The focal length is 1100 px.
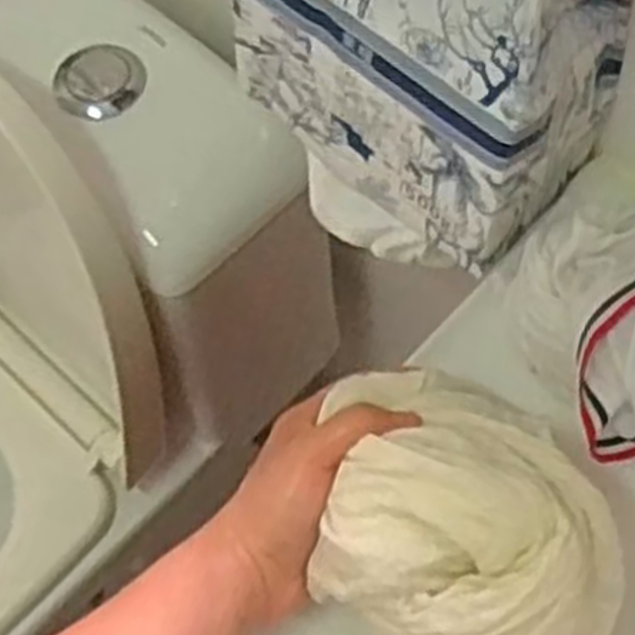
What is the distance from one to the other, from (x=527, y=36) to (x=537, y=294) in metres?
0.14

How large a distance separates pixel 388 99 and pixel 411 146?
0.097 ft

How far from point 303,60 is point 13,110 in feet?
0.75

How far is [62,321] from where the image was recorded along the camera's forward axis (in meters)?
1.09

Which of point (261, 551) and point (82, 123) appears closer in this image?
point (261, 551)

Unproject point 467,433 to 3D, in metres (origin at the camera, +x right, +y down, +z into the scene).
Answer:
(0.068, 0.052, 0.502)

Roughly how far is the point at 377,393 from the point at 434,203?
0.446 feet

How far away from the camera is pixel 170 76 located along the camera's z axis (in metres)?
0.88

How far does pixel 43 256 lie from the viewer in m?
1.11

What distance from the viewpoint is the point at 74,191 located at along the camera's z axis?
762mm

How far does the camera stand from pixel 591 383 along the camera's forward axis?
536 mm

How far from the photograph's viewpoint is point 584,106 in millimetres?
572

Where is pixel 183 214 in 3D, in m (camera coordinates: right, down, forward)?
(-0.106, -0.083, 0.891)

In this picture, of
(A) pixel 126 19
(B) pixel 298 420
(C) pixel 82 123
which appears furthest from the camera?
(A) pixel 126 19

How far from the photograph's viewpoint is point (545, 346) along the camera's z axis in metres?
0.57

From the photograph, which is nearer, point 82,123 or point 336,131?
point 336,131

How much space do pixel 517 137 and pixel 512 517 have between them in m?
0.18

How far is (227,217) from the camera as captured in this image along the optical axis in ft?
2.93

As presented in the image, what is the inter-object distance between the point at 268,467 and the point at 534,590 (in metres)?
0.14

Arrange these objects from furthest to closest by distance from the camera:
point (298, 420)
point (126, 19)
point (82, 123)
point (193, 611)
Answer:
point (126, 19), point (82, 123), point (298, 420), point (193, 611)

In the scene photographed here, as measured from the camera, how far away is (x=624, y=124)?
0.63m

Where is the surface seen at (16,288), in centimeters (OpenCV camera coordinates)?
(-29.2, -3.1, 112.0)

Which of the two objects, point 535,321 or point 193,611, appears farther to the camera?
point 535,321
